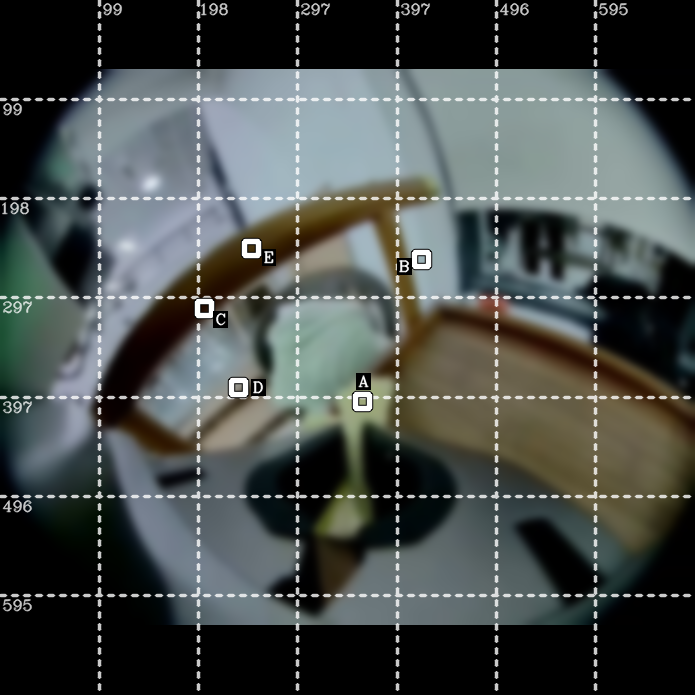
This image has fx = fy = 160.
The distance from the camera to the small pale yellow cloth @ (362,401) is 11.8 centimetres.
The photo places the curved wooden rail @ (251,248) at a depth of 6.4 centimetres.
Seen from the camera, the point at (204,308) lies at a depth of 6.0 centimetres.
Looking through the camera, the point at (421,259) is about 42.9 centimetres away.
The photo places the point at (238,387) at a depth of 103.3 centimetres.
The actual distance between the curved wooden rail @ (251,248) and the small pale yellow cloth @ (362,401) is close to 11.6 centimetres.
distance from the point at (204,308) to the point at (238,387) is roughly 128.7 centimetres
